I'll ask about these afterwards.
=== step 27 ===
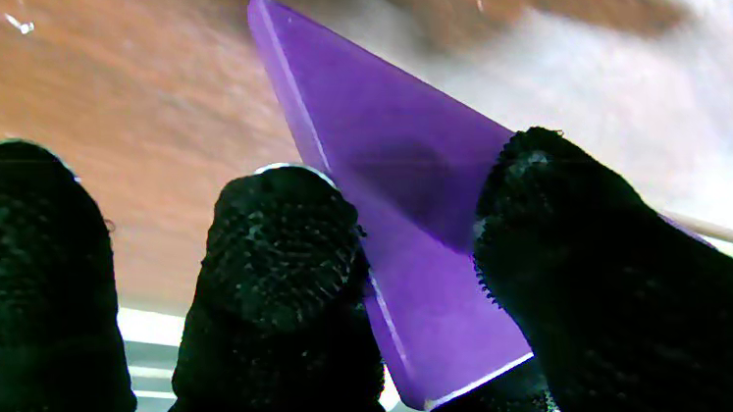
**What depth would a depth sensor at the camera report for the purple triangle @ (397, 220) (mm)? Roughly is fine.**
100

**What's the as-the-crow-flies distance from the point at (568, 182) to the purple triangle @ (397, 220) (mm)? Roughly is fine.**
34

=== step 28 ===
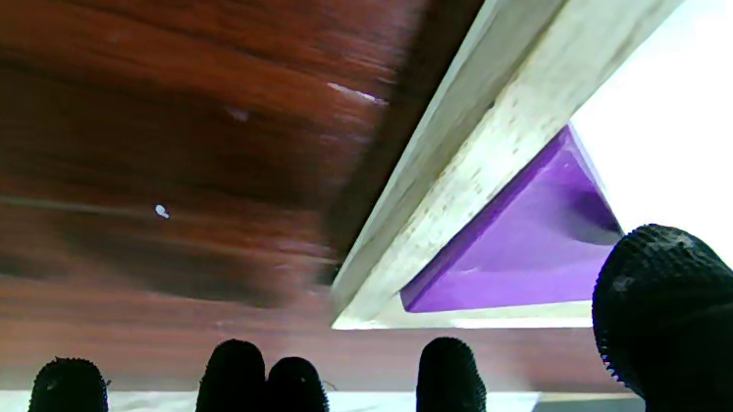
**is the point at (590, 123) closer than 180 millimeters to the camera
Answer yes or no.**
yes

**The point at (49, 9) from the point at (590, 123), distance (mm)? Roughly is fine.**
72

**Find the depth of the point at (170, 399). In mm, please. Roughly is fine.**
393

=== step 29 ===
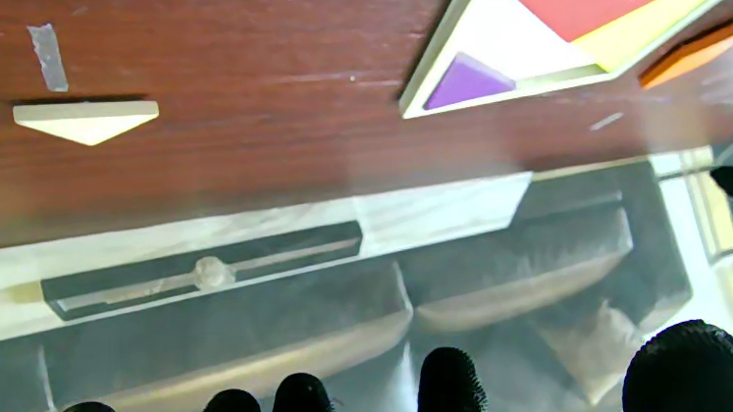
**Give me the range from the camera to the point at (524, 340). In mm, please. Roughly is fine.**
791

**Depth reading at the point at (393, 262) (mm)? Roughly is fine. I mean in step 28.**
103

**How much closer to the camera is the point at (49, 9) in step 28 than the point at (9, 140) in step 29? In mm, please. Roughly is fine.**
231

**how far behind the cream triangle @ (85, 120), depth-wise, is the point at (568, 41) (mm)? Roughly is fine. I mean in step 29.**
62

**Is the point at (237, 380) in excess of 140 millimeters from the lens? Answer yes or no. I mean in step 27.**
no

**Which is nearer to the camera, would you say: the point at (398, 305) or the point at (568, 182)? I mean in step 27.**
point at (568, 182)

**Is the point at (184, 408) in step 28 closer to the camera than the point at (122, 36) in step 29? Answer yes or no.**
no

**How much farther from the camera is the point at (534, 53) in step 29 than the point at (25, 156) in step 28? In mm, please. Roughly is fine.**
253

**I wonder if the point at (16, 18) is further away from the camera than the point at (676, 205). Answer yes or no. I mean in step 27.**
no

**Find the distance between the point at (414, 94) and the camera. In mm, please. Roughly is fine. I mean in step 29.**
356

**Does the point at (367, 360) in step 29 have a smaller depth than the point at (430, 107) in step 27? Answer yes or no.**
no

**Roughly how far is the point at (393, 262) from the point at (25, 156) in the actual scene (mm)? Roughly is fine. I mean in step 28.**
66

